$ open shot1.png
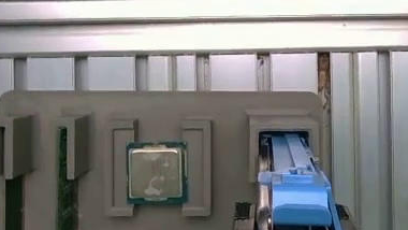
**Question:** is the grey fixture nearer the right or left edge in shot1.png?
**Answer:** left

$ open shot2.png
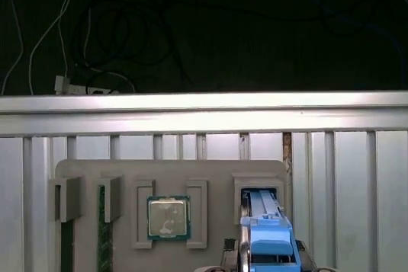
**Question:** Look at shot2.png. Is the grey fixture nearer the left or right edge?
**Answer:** left

